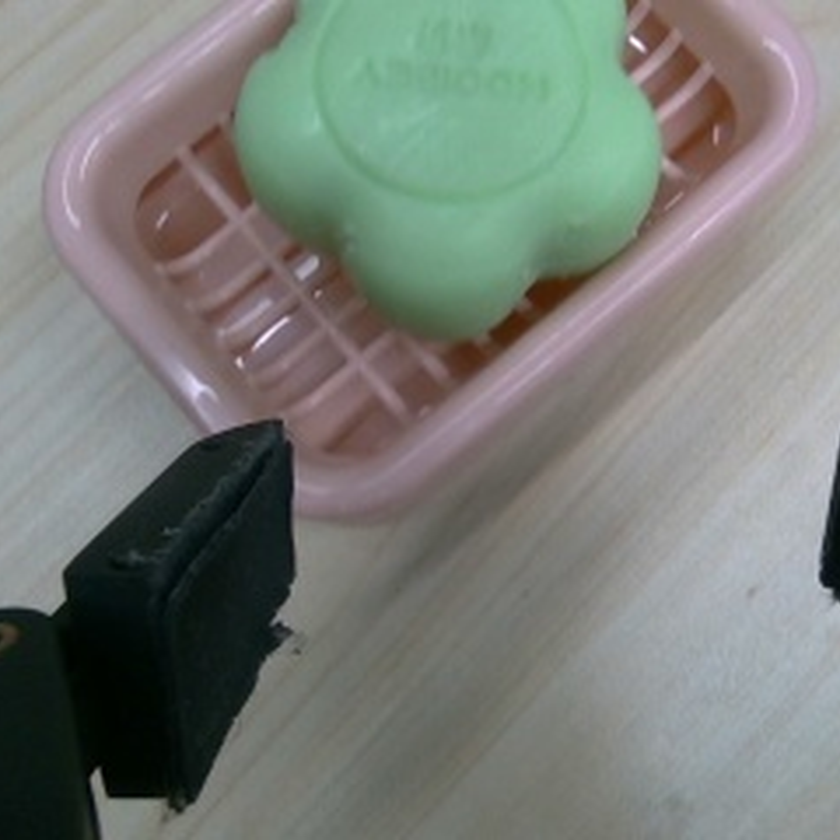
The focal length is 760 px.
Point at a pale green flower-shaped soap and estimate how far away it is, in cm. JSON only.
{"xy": [449, 127], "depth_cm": 10.8}
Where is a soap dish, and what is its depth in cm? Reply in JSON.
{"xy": [253, 330], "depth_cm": 14.3}
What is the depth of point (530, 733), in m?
0.149
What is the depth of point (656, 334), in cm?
15.9
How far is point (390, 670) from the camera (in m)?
0.149
